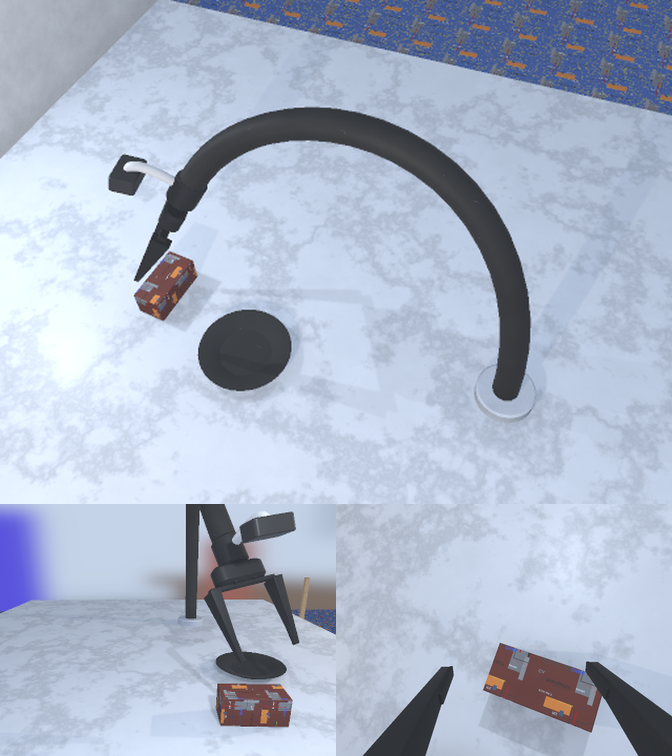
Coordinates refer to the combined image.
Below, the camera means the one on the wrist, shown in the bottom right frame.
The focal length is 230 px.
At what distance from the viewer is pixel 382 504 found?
0.349 metres

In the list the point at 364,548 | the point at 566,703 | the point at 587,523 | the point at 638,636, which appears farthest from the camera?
the point at 364,548

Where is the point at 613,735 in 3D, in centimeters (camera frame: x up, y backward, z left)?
(-10.6, -23.5, -11.0)

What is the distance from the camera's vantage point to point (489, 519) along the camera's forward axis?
1.024 ft

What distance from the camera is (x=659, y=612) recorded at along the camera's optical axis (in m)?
0.252

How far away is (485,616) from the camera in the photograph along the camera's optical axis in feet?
0.934

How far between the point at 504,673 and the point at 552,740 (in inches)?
3.64

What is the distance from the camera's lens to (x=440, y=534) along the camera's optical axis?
1.052 ft

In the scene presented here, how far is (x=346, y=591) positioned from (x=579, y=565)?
0.316m

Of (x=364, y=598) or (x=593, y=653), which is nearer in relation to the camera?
(x=593, y=653)

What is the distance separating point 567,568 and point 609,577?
49 millimetres

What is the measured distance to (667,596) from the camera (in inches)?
9.99

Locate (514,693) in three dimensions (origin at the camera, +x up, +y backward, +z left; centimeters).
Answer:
(-5.9, -21.5, -0.9)

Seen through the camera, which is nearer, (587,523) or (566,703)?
(566,703)

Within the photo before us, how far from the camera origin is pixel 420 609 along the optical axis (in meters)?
0.302

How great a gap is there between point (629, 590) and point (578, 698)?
141 millimetres

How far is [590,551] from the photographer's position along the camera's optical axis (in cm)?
27.9

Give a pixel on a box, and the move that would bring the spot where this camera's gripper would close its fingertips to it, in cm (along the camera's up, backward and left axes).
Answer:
(544, 686), offset (-2.6, -5.7, -2.6)
